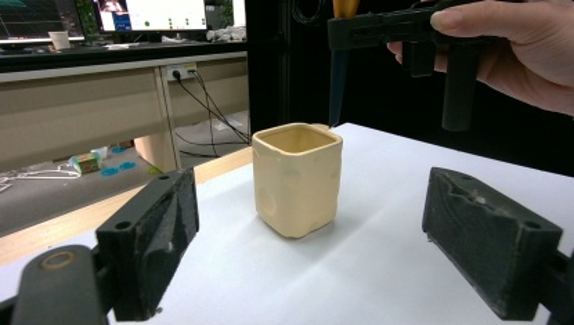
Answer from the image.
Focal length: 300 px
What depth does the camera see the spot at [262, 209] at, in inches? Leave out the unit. 14.0
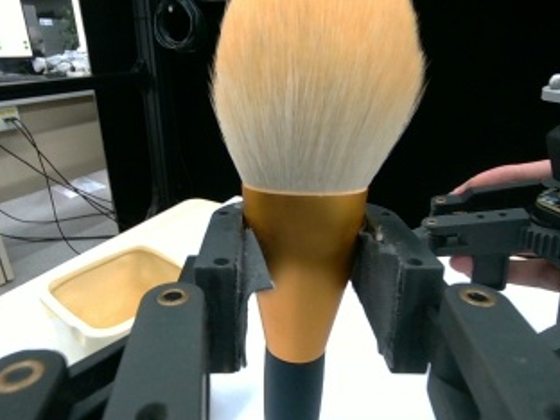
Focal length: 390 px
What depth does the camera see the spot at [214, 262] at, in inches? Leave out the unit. 2.8
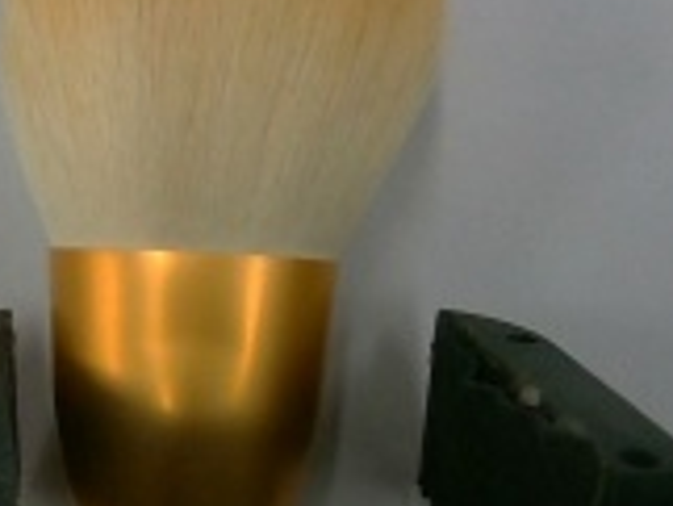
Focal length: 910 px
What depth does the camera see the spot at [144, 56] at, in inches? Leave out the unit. 3.3
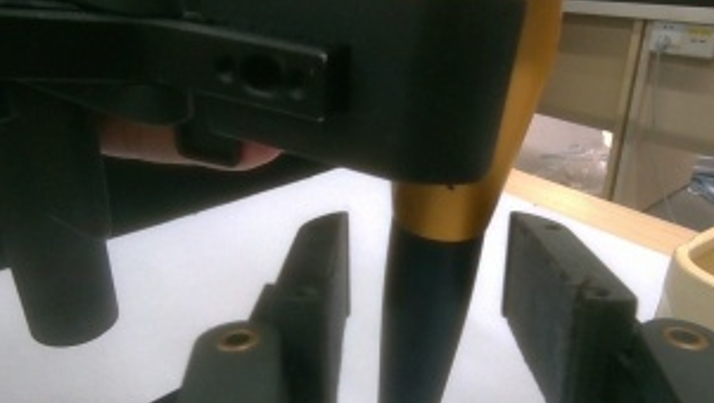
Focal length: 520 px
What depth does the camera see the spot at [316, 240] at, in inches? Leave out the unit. 4.4
